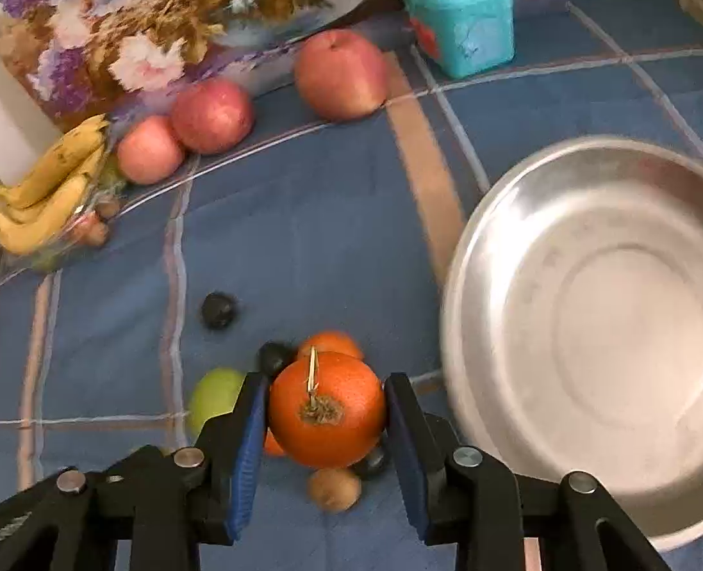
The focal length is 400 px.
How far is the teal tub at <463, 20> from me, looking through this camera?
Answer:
235 mm
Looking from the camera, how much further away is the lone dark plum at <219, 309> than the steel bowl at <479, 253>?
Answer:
49 mm
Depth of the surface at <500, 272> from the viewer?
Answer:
203 mm
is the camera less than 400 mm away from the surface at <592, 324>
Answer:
yes
